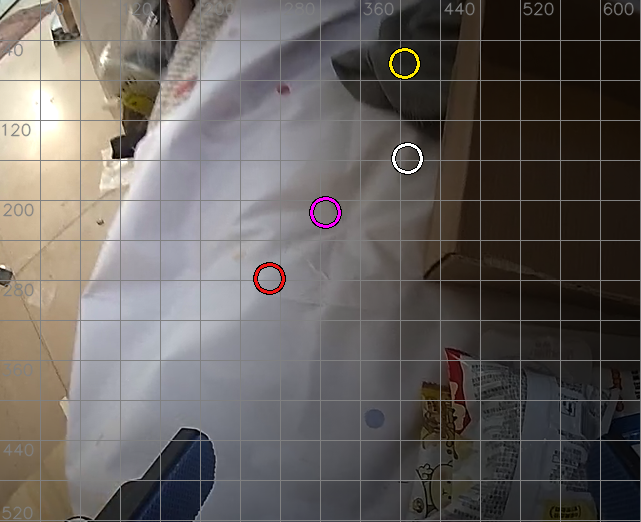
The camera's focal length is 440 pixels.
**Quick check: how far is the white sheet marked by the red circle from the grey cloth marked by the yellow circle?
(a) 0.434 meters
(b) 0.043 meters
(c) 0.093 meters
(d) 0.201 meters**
d

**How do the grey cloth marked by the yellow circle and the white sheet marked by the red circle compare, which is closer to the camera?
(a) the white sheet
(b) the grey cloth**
a

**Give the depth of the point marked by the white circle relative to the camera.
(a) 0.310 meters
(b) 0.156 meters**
a

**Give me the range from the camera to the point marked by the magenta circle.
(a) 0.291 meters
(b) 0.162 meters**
a

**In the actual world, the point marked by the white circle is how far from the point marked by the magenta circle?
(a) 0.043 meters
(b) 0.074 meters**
b

